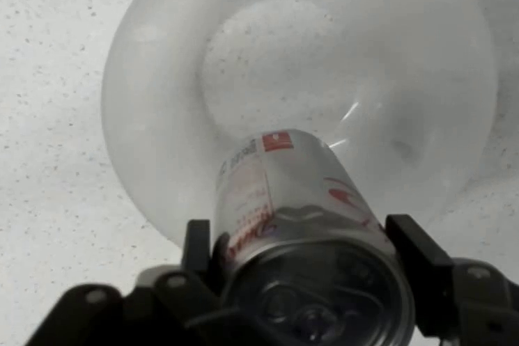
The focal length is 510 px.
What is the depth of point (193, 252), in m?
0.147
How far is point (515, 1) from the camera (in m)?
0.314
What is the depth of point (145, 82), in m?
0.278
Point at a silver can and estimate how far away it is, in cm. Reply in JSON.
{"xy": [316, 282], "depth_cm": 14.0}
